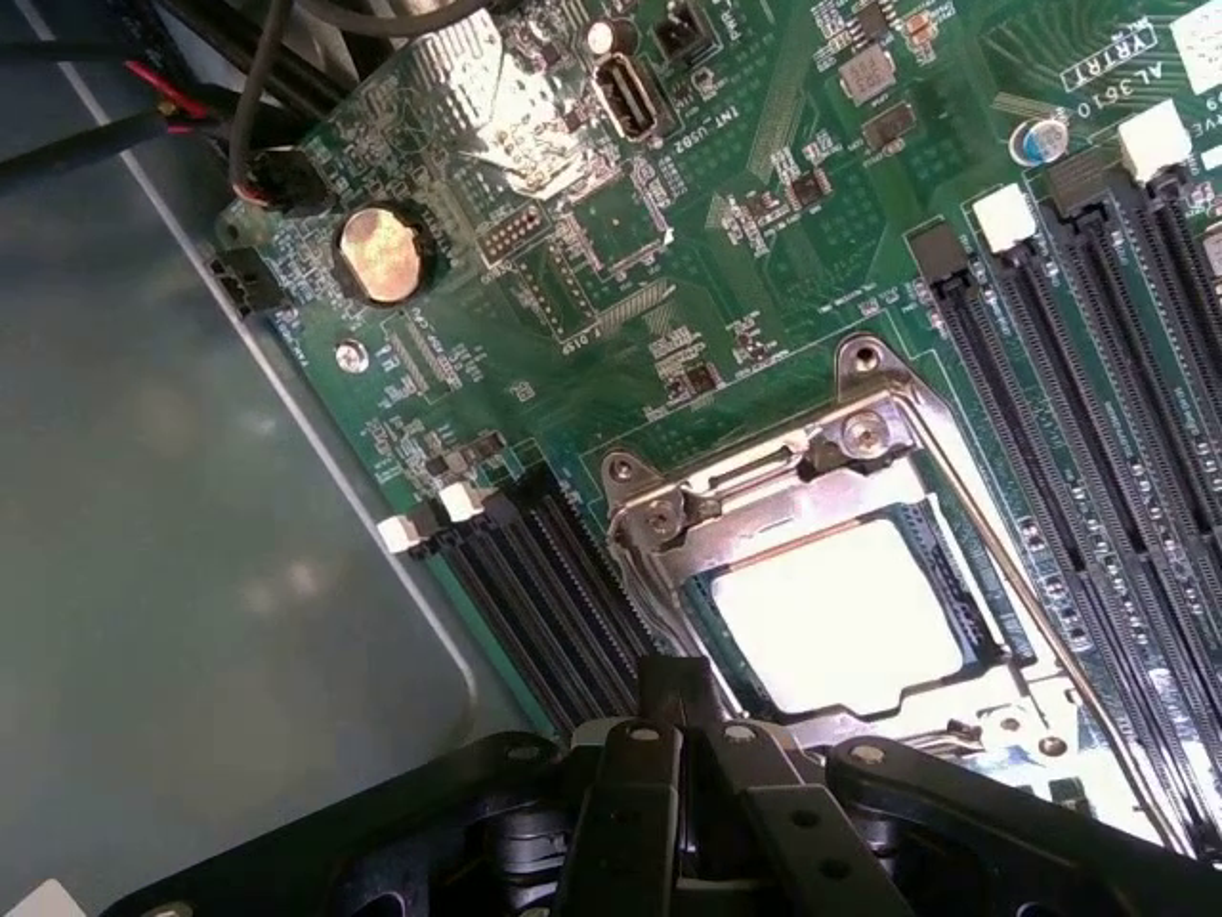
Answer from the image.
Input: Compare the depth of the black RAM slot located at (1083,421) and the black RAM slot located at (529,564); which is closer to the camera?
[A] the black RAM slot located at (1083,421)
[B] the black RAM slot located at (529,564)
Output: [A] the black RAM slot located at (1083,421)
